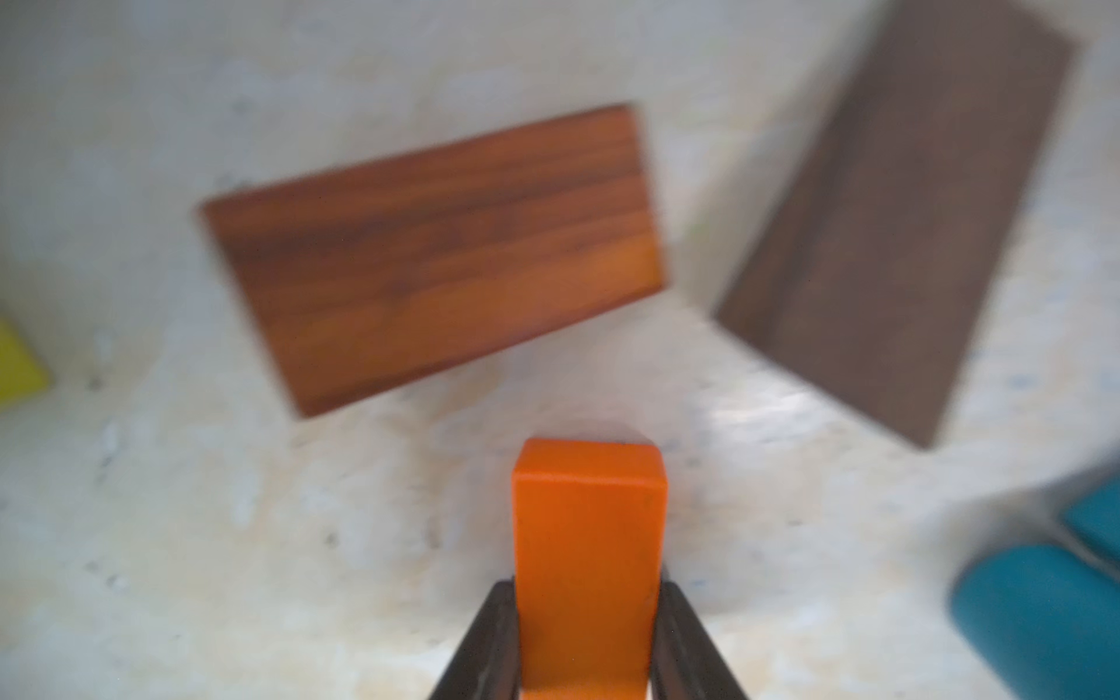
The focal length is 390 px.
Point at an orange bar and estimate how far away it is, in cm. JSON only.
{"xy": [588, 489], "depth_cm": 7.0}
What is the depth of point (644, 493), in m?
0.070
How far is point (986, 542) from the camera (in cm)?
8.2
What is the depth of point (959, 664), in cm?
9.3
